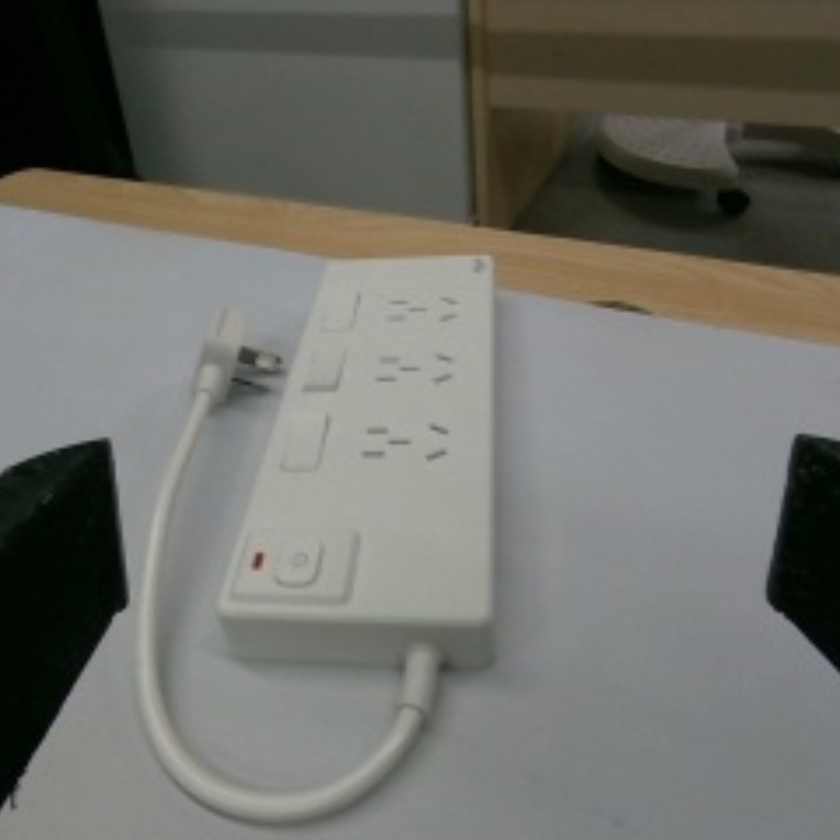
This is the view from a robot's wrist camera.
[request] Jaw opening for the power strip? [millimetres] Roughly is fine.
[reply] 83 mm
[request] From this vantage point, how far off is the plug? [millimetres] Roughly is fine.
[reply] 332 mm
